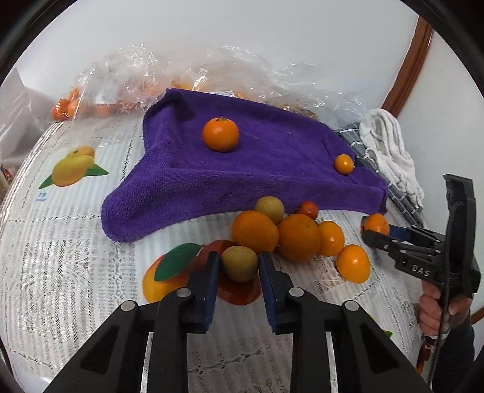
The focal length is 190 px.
What's the grasp width for the tangerine at (220,133)?
A) 73 mm
B) 127 mm
C) 221 mm
D) 42 mm
Answer: D
Can you tell me which is farther away, the purple towel at (257,163) or the small orange at (344,164)?
A) the purple towel
B) the small orange
Answer: B
camera to the tangerine at (220,133) distance pls
A) 187 mm
B) 52 mm
C) 356 mm
D) 98 mm
Answer: A
